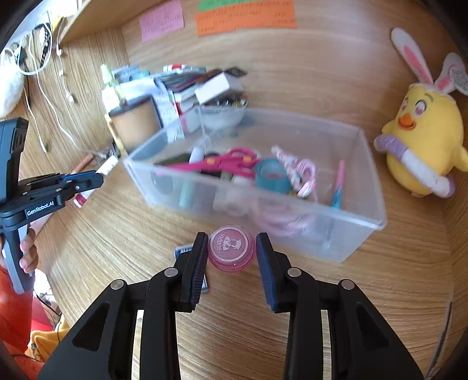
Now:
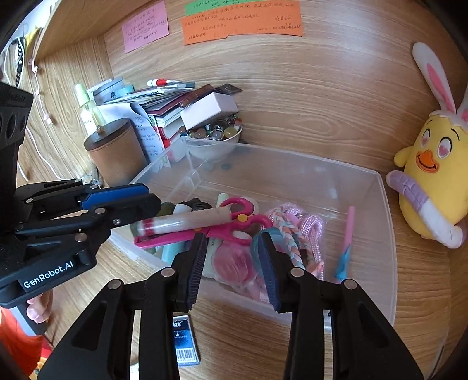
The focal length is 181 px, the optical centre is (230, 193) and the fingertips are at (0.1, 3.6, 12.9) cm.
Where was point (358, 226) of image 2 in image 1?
[348, 175]
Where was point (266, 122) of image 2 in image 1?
[268, 99]
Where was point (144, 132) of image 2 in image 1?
[162, 106]
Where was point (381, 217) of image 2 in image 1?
[365, 165]
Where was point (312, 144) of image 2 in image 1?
[307, 113]
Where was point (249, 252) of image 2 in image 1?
[253, 182]
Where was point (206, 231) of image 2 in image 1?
[218, 164]
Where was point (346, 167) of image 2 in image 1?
[334, 125]
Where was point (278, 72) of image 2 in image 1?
[277, 58]
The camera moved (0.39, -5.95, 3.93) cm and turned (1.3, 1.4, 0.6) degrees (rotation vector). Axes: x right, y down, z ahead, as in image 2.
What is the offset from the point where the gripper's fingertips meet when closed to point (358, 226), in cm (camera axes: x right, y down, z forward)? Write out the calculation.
In image 1: (348, 175)
Lens distortion: too large to triangulate
Depth by eye: about 17.9 cm
Right of the camera: about 15.8 cm
Down from the camera: about 4.0 cm
From the fingertips = (right, down, depth) - fingertips = (15.8, 4.0, 17.9) - (0.1, 3.6, 12.9) = (15.7, 0.4, 5.0) cm
If I closed now, would that point be between the fingertips? no
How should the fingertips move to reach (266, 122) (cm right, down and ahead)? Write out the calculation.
In image 1: (268, 99)
Lens distortion: too large to triangulate
Depth by eye: about 30.0 cm
Right of the camera: about 6.4 cm
Down from the camera: about -12.7 cm
From the fingertips = (right, down, depth) - fingertips = (6.4, -12.7, 30.0) - (0.1, 3.6, 12.9) = (6.3, -16.3, 17.1) cm
If I closed now, would that point be between the fingertips? no
